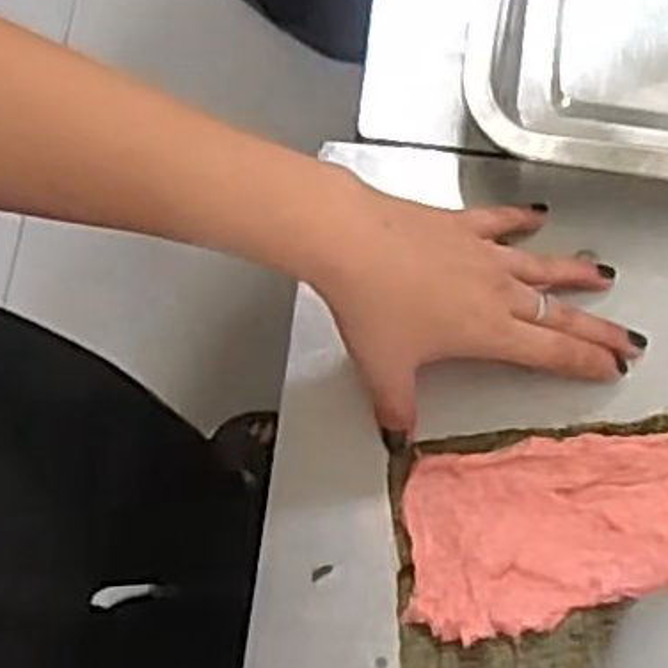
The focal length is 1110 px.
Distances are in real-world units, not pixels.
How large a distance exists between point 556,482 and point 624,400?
5.1 cm

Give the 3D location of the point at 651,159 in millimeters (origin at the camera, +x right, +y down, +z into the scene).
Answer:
(145, -80, 492)

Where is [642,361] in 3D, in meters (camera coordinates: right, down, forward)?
(0.147, 0.013, 0.521)

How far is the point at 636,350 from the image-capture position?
518mm

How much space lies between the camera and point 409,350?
18.51 inches

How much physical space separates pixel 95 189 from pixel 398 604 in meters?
0.233

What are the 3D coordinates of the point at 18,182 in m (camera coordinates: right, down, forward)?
(-0.108, -0.053, 0.388)

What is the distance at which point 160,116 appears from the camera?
1.318 feet

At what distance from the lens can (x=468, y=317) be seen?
0.462 m

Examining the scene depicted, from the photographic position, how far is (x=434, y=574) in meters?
0.500

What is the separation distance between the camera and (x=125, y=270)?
1.309 meters

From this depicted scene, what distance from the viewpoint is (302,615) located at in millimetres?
510

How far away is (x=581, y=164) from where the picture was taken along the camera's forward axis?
19.75 inches

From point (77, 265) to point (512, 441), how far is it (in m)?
0.889

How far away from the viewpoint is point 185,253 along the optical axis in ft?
4.267
